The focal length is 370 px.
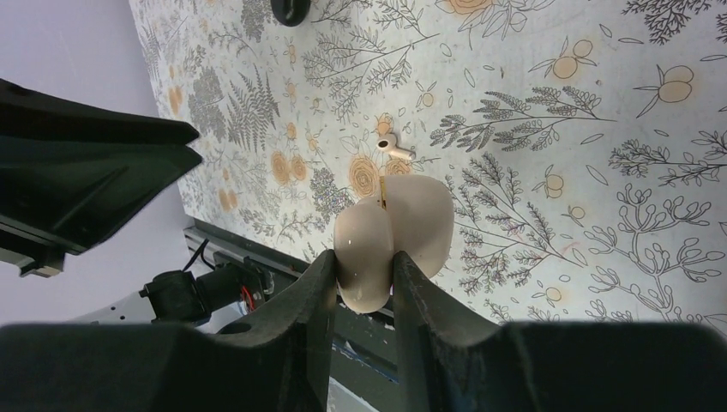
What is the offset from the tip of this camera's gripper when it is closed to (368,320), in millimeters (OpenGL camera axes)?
(2, -95, -232)

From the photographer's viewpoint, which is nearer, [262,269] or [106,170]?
[106,170]

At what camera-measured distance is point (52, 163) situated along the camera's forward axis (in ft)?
0.558

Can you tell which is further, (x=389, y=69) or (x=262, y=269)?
(x=262, y=269)

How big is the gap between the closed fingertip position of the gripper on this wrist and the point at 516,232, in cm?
12.5

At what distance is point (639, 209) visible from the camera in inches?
7.04

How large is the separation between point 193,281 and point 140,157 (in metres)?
0.434

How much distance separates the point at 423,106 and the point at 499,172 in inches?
2.80

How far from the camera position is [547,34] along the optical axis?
18.8 cm

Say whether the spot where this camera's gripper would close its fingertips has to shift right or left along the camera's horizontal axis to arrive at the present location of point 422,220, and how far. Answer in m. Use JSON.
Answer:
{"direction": "right", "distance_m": 0.022}

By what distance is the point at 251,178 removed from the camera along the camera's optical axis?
50.0 cm

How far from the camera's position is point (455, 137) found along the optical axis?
0.246 metres

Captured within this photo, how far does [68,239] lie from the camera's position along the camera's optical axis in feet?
0.636

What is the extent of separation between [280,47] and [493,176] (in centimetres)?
25.4

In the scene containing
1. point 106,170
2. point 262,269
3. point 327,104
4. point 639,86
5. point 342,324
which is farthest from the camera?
point 262,269

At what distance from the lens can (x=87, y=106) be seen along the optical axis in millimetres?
192

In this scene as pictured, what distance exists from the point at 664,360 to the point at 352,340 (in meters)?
0.407

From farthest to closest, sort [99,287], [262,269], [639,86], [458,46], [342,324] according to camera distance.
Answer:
[99,287], [262,269], [342,324], [458,46], [639,86]

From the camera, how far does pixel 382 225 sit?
130mm

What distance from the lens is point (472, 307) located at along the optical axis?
0.898ft

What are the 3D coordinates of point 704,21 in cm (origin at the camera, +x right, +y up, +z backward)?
(13.4, 7.5, -14.6)

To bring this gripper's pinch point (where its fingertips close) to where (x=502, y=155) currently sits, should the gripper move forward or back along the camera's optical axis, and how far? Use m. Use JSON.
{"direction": "forward", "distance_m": 0.075}

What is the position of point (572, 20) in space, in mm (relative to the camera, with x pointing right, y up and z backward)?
(100, 92, -178)

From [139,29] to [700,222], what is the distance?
865mm

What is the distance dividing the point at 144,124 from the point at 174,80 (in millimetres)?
503

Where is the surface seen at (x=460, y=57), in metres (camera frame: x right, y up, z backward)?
(0.057, 0.094, -0.226)

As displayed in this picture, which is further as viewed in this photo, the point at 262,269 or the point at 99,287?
the point at 99,287
